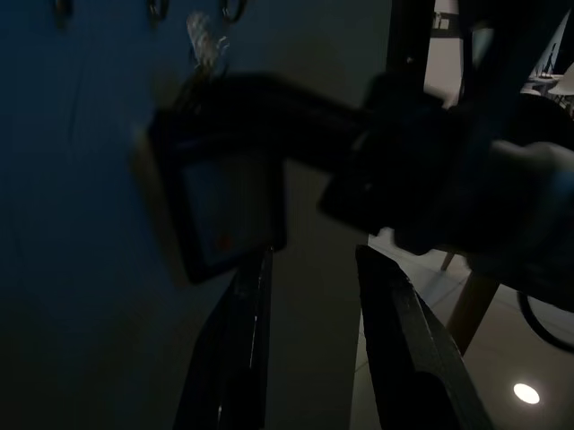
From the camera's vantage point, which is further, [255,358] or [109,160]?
[109,160]

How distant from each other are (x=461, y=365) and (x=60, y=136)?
0.203 meters

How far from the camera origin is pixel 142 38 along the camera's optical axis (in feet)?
0.643

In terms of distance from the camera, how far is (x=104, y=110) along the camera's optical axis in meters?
0.194

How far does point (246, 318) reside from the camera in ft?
0.257

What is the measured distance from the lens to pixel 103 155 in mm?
202

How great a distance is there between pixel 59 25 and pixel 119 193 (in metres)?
0.089

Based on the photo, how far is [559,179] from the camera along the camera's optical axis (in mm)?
126

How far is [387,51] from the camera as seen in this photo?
1.160ft

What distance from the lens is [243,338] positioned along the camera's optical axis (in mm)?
74

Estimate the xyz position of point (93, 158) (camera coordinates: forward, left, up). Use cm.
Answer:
(19.9, 10.7, 3.2)

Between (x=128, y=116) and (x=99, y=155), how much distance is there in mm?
27

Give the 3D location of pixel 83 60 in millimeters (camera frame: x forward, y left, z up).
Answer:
(182, 104, 79)

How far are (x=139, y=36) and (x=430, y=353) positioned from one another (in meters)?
0.207

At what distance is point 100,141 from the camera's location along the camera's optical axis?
0.198 m

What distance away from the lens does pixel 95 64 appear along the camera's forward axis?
186 mm

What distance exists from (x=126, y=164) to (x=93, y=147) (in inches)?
0.78

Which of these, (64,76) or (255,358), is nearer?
(255,358)

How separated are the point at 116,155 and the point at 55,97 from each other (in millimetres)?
41

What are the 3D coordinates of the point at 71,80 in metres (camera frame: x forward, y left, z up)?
(0.181, 0.109, 0.068)
